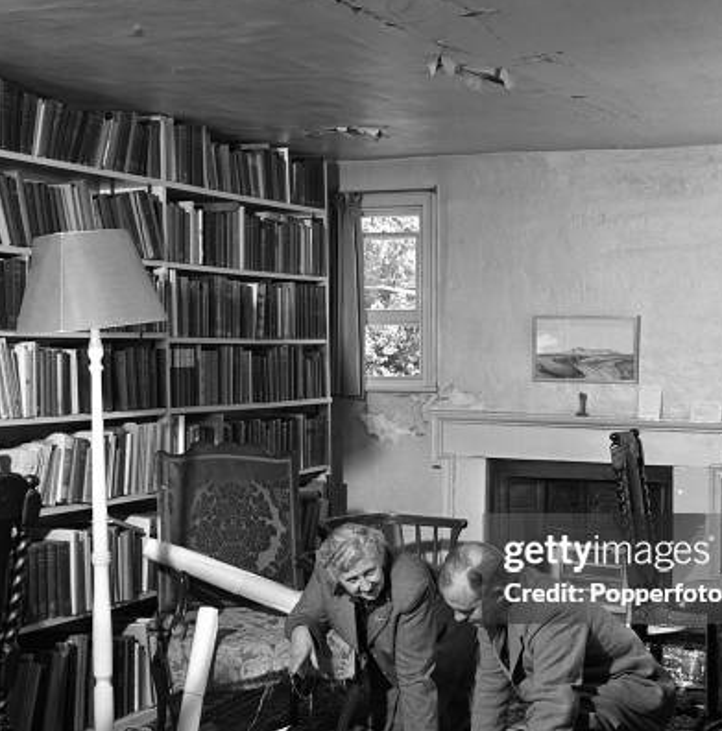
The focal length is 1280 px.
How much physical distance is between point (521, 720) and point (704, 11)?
280cm

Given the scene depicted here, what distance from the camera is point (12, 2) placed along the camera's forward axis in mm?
3817

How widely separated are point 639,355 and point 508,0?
10.5ft

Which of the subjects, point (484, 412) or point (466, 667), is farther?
point (484, 412)

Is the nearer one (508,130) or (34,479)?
(34,479)

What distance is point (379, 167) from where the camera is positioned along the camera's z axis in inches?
282

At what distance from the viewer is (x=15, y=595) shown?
3.33 m

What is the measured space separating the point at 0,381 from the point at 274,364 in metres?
2.04

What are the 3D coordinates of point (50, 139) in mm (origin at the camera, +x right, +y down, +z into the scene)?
(-1203, -877, 4987)

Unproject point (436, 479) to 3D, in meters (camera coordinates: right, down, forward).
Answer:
(0.43, 0.64, 7.17)

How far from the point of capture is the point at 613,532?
7082 mm

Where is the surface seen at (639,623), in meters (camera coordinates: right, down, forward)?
(1.12, 1.04, 5.11)

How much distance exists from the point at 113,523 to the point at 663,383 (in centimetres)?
301

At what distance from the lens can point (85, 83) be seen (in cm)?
498

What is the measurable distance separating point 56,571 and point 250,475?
0.92 metres

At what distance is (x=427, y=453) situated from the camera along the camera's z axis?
7.18 meters

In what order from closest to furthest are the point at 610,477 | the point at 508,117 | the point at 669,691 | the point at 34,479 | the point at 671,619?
1. the point at 34,479
2. the point at 669,691
3. the point at 671,619
4. the point at 508,117
5. the point at 610,477

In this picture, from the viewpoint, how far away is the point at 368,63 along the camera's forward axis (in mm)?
4689

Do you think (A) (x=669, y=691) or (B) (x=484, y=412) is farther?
(B) (x=484, y=412)

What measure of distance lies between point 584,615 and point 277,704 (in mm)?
2041

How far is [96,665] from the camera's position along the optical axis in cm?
424

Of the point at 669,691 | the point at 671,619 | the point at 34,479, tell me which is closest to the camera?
the point at 34,479

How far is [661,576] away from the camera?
19.2 feet
